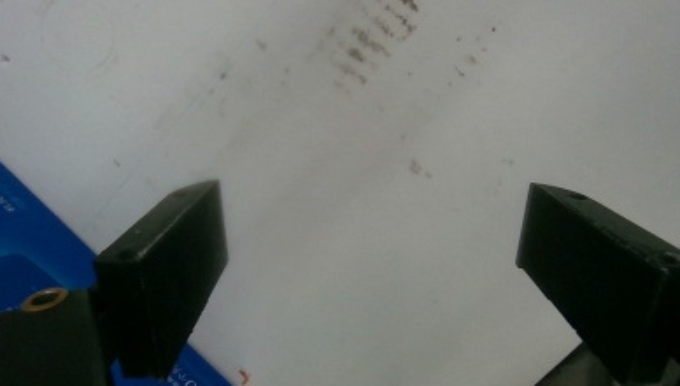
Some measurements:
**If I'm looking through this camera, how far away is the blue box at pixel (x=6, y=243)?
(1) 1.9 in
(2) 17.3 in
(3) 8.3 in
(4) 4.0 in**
(3) 8.3 in

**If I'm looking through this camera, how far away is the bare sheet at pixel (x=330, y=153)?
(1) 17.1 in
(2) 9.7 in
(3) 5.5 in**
(2) 9.7 in

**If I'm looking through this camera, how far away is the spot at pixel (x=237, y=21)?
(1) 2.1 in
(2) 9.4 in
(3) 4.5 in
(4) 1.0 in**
(2) 9.4 in

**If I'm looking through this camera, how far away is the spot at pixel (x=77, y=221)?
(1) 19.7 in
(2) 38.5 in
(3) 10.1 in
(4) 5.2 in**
(3) 10.1 in

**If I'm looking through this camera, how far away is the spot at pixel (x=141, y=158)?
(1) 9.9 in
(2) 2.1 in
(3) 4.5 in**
(1) 9.9 in

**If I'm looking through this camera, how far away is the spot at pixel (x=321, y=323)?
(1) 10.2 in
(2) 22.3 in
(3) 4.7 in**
(1) 10.2 in

